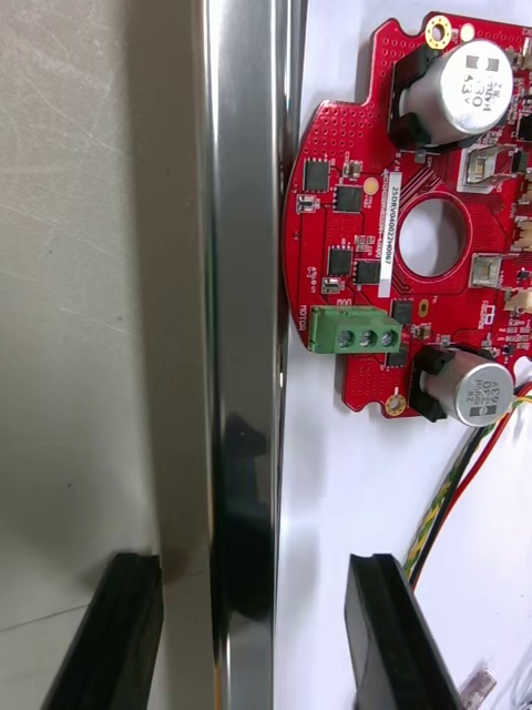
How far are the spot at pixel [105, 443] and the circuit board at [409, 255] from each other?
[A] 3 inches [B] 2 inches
[A] 3 inches

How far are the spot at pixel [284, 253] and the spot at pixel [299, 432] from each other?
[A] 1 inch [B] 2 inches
[B] 2 inches

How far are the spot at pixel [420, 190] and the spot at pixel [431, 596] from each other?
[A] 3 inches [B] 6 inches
[B] 6 inches

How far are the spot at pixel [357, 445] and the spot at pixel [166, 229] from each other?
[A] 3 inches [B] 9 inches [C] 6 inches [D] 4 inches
[A] 3 inches

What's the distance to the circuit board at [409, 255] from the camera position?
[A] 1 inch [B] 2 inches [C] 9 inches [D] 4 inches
[D] 4 inches

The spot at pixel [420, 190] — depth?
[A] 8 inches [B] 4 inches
[B] 4 inches

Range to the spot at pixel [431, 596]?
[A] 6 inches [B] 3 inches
[A] 6 inches

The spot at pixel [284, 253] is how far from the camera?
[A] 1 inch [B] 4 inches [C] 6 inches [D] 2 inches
[B] 4 inches

